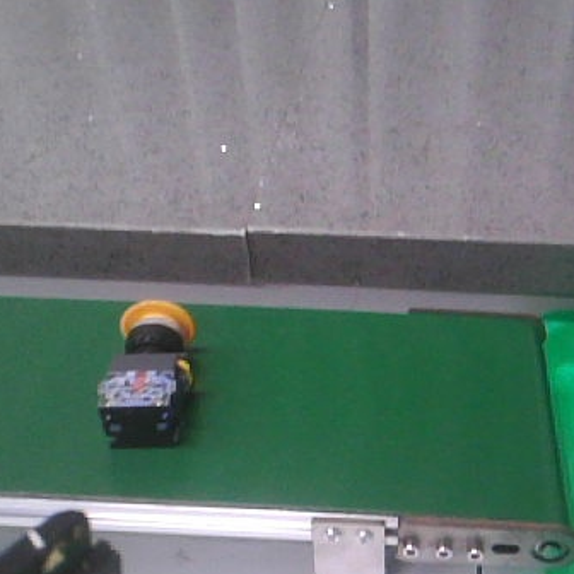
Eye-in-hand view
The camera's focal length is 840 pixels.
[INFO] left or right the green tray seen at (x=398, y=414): right
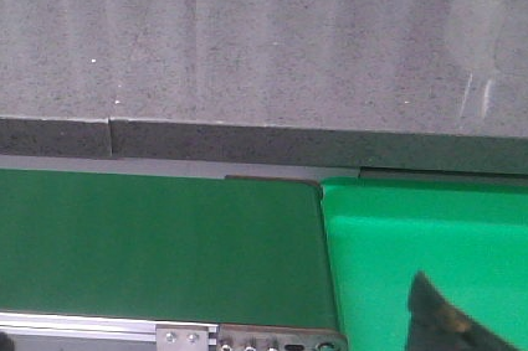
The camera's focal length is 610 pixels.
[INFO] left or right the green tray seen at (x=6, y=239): left
